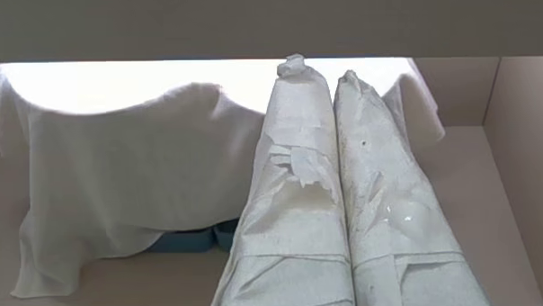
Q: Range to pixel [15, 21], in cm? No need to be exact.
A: Its depth is about 46 cm.
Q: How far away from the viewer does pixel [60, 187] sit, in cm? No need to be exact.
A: Maybe 73 cm.
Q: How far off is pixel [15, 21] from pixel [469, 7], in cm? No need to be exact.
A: Roughly 35 cm.
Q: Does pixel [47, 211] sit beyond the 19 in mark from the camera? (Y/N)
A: Y
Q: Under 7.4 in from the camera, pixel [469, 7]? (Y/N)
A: N
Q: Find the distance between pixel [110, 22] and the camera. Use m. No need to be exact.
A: The depth is 0.45 m.
